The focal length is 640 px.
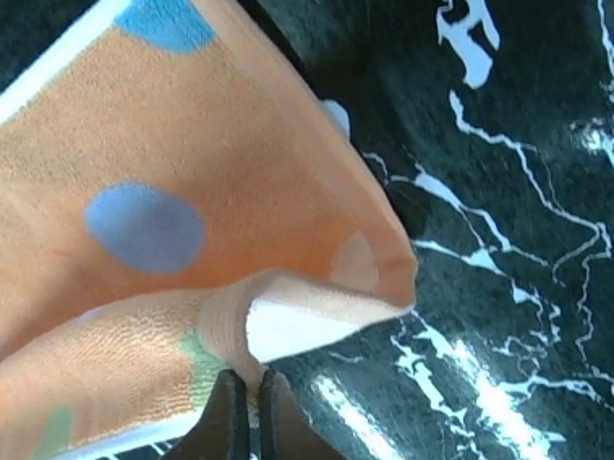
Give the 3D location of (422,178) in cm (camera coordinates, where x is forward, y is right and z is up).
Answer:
(19.9, 3.5, 1.5)

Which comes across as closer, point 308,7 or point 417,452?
point 308,7

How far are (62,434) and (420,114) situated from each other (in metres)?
0.207

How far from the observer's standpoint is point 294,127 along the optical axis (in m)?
0.196

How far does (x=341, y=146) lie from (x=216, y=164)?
0.042 m

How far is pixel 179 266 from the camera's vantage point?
0.239 m

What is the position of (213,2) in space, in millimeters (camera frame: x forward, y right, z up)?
(177, -26, 61)

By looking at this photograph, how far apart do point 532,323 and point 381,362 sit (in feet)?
0.193

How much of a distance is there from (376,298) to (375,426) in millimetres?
93

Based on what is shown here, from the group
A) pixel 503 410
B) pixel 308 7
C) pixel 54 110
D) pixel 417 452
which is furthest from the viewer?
pixel 417 452

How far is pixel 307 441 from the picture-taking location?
95mm

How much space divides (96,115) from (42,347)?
116 mm

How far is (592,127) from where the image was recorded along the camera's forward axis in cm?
18.1

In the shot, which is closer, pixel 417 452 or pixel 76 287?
pixel 76 287

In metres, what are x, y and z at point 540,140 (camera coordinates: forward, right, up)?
(0.186, 0.065, 0.025)

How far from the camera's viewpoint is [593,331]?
8.78 inches

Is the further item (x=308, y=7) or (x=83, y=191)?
(x=83, y=191)

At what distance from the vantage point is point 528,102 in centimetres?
18.0

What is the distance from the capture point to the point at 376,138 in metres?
0.194

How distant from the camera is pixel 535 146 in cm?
18.7

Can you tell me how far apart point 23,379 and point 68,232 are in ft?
0.286

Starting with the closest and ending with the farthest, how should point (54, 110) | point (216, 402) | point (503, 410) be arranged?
point (216, 402) → point (54, 110) → point (503, 410)

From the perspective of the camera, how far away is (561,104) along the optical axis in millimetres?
178
